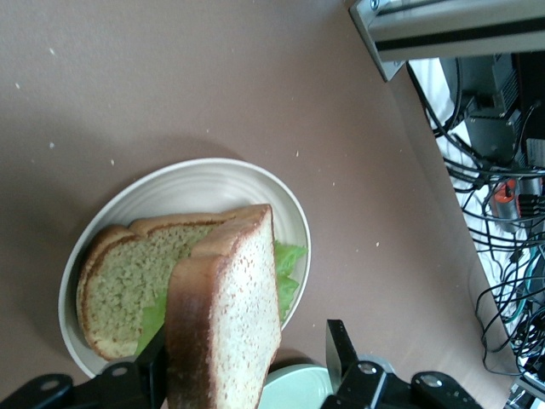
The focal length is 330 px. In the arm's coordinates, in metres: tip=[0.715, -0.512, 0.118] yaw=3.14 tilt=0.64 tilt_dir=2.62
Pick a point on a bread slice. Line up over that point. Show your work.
Bread slice: at (222, 321)
Where the gripper would land: (252, 330)
Gap right in the image ≈ -0.023 m
Gap up in the image ≈ 0.031 m
Image right, in the arm's axes = (cos(yaw), sin(yaw)) = (cos(3.14), sin(3.14)) = (-1.000, 0.002)
Image up, in the arm's axes = (-sin(yaw), cos(yaw)) = (-0.002, -1.000)
Move = gap right · image right + gap up · image up = -0.023 · (-1.000, 0.002) + 0.031 · (-0.002, -1.000) = (0.023, -0.031) m
Target = tip + move = (0.715, -0.512) + (0.023, -0.031) = (0.738, -0.543) m
Length of the move = √(0.023² + (-0.031)²) = 0.039 m
Lined up before the move (within 0.02 m)? 0.039 ≥ 0.02, so no
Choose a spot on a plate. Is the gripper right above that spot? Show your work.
Plate: at (213, 183)
Where the gripper would land: (252, 330)
Gap right in the image ≈ 0.033 m (as if seen from straight overhead; perspective puts the point's pixel left of the landing spot)
Gap up in the image ≈ 0.041 m
Image right, in the arm's axes = (cos(yaw), sin(yaw)) = (cos(3.14), sin(3.14)) = (-1.000, 0.002)
Image up, in the arm's axes = (-sin(yaw), cos(yaw)) = (-0.002, -1.000)
Move = gap right · image right + gap up · image up = 0.033 · (-1.000, 0.002) + 0.041 · (-0.002, -1.000) = (-0.033, -0.041) m
Target = tip + move = (0.715, -0.512) + (-0.033, -0.041) = (0.682, -0.553) m
Length of the move = √((-0.033)² + (-0.041)²) = 0.053 m
Lined up (within 0.02 m)? 0.053 ≥ 0.02, so no
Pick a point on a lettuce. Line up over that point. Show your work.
Lettuce: at (286, 253)
Where the gripper would land: (252, 330)
Gap right in the image ≈ 0.085 m
Gap up in the image ≈ -0.028 m (as if seen from straight overhead; perspective puts the point's pixel above the landing spot)
Image right, in the arm's axes = (cos(yaw), sin(yaw)) = (cos(3.14), sin(3.14)) = (-1.000, 0.002)
Image up, in the arm's axes = (-sin(yaw), cos(yaw)) = (-0.002, -1.000)
Move = gap right · image right + gap up · image up = 0.085 · (-1.000, 0.002) + (-0.028) · (-0.002, -1.000) = (-0.085, 0.028) m
Target = tip + move = (0.715, -0.512) + (-0.085, 0.028) = (0.630, -0.484) m
Length of the move = √((-0.085)² + 0.028²) = 0.089 m
Lined up before the move (within 0.02 m)? 0.089 ≥ 0.02, so no
